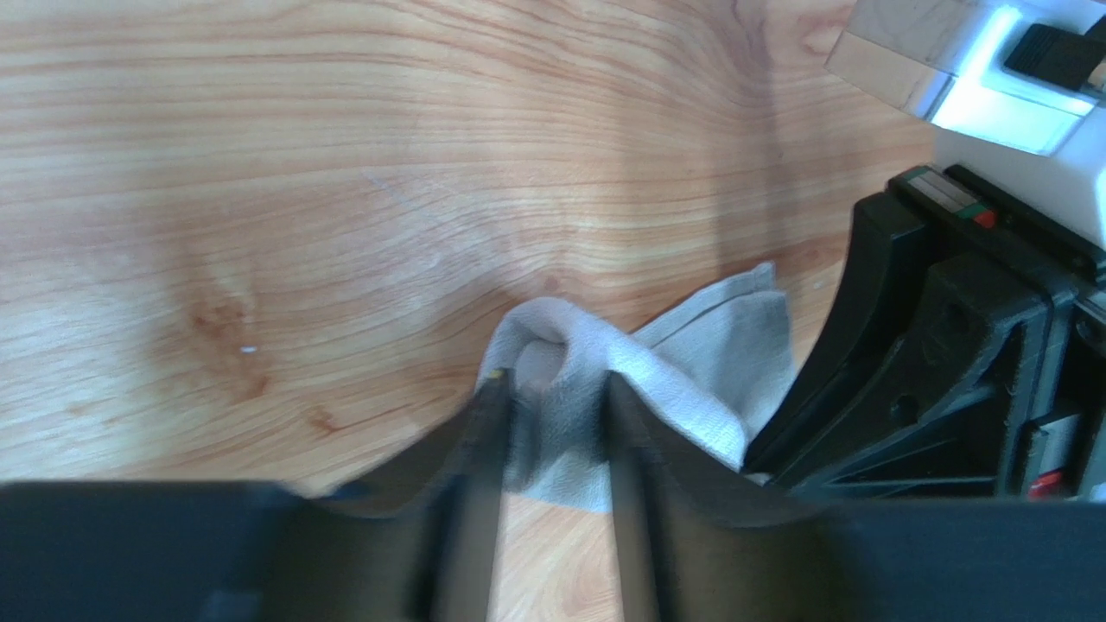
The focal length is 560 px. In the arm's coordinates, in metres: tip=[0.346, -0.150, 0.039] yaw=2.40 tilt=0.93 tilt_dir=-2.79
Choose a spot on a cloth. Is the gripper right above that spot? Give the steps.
Cloth: pixel (704, 364)
Spot straight below the gripper: (558, 387)
Offset right in the picture: about 0.086 m
Offset up in the picture: about -0.005 m (as if seen from straight overhead; perspective puts the point's pixel above the landing spot)
Picture right, in the arm's axes = (cos(yaw), sin(yaw)) = (cos(2.40), sin(2.40)) = (-0.737, 0.675)
Picture up, in the arm's axes = (-sin(yaw), cos(yaw)) = (-0.675, -0.737)
Move = offset right * picture right + offset up * picture up = 0.086 * (-0.737, 0.675) + (-0.005) * (-0.675, -0.737) = (-0.060, 0.062) m
Target = tip + move = (0.346, -0.150) + (-0.060, 0.062) = (0.286, -0.088) m
Distance to move = sqrt((-0.060)^2 + 0.062^2) = 0.086 m
Lined up (within 0.02 m)? 0.086 >= 0.02, so no
